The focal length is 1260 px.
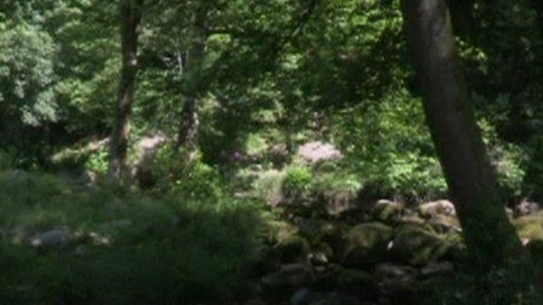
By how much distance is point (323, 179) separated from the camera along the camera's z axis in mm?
26505

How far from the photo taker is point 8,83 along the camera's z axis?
3204 centimetres

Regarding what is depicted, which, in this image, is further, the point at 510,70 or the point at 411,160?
the point at 411,160

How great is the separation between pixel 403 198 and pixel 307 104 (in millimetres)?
8434

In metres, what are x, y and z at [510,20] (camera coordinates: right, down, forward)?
(3.11, -1.71, 16.62)

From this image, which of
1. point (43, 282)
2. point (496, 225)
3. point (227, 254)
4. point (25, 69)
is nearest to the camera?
point (496, 225)

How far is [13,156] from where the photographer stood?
98.6 feet

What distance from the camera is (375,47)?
1662 cm

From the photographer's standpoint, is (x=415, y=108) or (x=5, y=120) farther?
(x=5, y=120)

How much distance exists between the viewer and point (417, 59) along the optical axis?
12.9 metres

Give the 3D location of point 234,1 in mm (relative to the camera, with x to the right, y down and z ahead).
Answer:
(-483, -1973, 16559)

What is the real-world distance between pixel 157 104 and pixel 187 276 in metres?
3.72

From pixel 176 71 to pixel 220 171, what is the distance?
8.39 metres

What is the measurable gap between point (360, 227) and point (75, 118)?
44.8 feet

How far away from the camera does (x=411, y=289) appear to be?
1709cm

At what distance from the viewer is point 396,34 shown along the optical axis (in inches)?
653

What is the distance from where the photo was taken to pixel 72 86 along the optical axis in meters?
31.9

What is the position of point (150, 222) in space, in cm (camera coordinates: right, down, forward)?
(-181, 106, 1886)

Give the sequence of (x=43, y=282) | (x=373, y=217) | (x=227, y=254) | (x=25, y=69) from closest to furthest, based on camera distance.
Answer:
(x=43, y=282) < (x=227, y=254) < (x=373, y=217) < (x=25, y=69)

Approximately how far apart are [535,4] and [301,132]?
28.4 ft

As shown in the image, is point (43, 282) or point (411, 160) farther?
point (411, 160)

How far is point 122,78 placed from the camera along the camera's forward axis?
19.6 meters

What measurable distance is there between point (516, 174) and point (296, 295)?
27.7 ft
